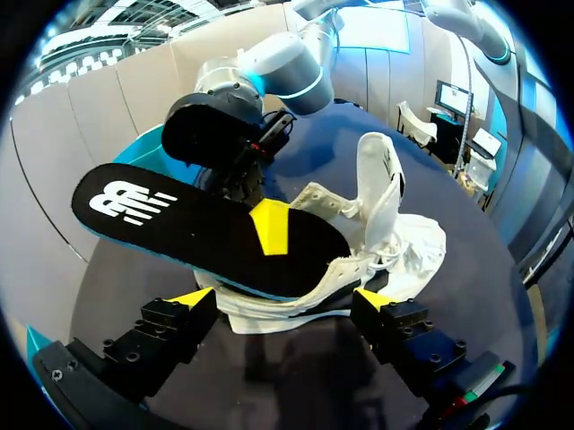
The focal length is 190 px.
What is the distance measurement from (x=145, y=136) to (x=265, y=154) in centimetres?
70.5

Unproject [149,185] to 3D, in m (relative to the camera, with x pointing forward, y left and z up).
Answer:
(0.096, 0.085, 0.021)

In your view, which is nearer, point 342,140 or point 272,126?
point 272,126

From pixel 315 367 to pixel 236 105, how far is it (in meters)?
0.284

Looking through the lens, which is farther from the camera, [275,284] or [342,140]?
[342,140]

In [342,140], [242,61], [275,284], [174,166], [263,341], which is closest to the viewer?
[275,284]

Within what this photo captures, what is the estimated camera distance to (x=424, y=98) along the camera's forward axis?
1518 millimetres

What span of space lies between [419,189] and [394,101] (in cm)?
214.8

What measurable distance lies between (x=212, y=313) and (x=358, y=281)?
0.109 meters

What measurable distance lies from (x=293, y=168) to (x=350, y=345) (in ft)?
1.160

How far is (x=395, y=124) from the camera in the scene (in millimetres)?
1845

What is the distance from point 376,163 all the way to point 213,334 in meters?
0.244

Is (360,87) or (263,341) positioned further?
(360,87)

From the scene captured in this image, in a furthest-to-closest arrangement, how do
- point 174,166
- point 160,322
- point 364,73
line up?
point 364,73
point 174,166
point 160,322

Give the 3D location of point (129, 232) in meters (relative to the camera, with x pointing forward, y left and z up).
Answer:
(0.075, 0.082, -0.007)

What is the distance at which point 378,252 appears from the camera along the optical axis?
131 millimetres

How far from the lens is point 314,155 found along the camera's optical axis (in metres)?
0.443

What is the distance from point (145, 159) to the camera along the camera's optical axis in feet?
0.951

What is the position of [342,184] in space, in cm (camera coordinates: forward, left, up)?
(35.1, -11.0, 6.9)

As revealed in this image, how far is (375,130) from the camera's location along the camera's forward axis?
53.3 cm

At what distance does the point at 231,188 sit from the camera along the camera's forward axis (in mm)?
173

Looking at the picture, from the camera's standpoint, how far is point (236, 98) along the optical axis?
181 mm

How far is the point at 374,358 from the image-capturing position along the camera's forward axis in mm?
144
